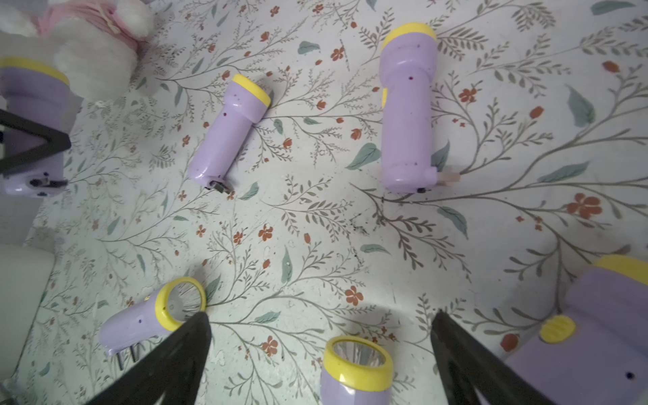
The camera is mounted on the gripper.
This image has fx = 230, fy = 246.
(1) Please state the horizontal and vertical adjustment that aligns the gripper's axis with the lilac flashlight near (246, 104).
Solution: 8.3 cm left / 6.3 cm up
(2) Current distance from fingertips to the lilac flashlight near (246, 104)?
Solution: Approximately 22.4 cm
